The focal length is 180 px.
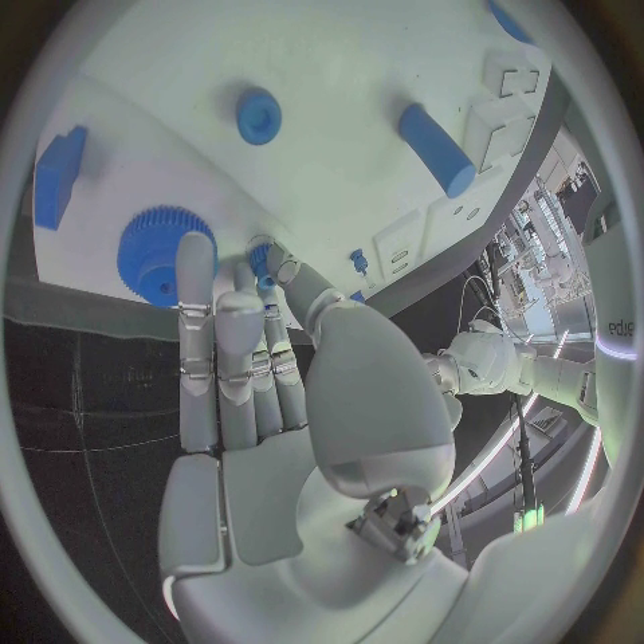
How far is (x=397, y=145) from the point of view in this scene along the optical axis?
3.05 inches

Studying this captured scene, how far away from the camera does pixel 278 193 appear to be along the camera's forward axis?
0.278ft

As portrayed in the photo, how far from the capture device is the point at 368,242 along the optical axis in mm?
171

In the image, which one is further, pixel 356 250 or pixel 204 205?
pixel 356 250

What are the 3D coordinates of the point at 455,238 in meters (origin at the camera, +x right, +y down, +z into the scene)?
(0.230, -0.111, 0.235)

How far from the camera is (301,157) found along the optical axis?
0.071 m

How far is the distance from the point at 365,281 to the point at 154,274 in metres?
0.243

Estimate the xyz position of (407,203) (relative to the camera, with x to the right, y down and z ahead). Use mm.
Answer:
(81, -85, 137)

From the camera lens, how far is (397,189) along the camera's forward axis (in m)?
0.119

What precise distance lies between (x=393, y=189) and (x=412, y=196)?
2.9cm

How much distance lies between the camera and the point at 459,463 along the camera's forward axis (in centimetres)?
86.9

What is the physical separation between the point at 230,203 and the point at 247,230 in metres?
0.022

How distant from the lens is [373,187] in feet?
0.347

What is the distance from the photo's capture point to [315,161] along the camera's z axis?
75mm

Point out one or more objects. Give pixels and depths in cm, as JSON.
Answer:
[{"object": "blue gear", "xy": [164, 256], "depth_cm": 7.2}]

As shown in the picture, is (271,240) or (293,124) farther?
(271,240)

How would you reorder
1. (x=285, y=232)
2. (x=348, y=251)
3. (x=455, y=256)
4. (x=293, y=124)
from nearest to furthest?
1. (x=293, y=124)
2. (x=285, y=232)
3. (x=348, y=251)
4. (x=455, y=256)

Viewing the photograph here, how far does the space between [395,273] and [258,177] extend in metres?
0.229
